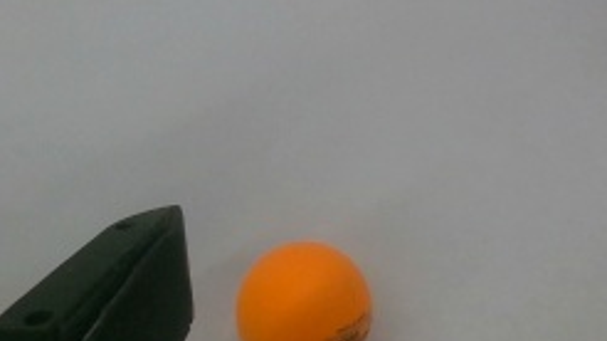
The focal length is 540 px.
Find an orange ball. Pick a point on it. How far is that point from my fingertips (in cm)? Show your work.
Where the fingertips would meet: at (406, 233), depth ≈ 11.4 cm
Orange ball: at (304, 300), depth ≈ 14.5 cm
Ahead = object depth − fingertip depth = 14.5 − 11.4 = 3.1 cm
Right of the fingertips ≈ -2.5 cm
Down from the fingertips ≈ 2.0 cm
Distance = √(ahead² + right² + down²) = √(3.1² + (-2.5)² + 2.0²) = 4.5 cm
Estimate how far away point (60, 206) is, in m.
0.189
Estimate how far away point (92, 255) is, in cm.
7.8
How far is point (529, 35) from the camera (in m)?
0.283
